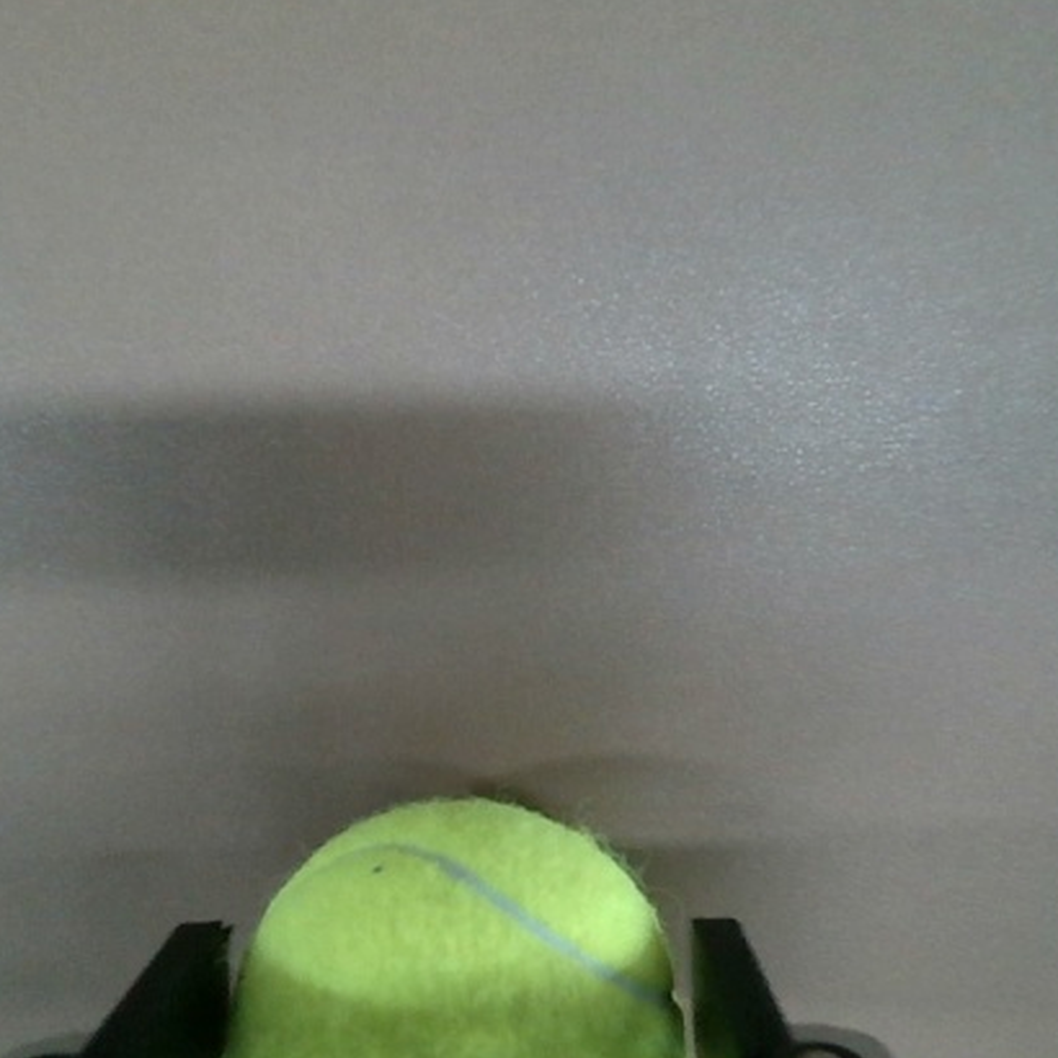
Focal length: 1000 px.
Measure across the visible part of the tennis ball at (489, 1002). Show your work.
Actual size ≈ 6.1 cm
Edge pixels: (236, 1002), (672, 1002)
Apparent size = 672 - 236 = 436 px
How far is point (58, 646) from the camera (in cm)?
17.1
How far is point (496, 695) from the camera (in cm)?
17.1
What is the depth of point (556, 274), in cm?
16.1
